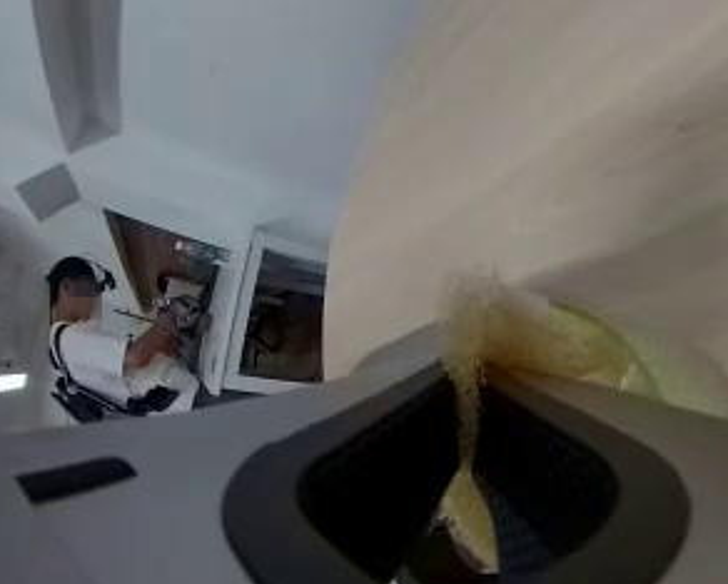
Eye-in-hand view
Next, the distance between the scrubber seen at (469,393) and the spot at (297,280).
roughly 1605 mm
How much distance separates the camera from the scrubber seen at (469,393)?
roughly 110 mm
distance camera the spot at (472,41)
roughly 330 mm
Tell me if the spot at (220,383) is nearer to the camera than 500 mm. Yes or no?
no
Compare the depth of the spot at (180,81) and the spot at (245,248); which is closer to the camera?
the spot at (180,81)
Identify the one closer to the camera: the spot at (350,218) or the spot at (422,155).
the spot at (422,155)
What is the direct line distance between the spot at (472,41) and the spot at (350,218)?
roughly 285 mm
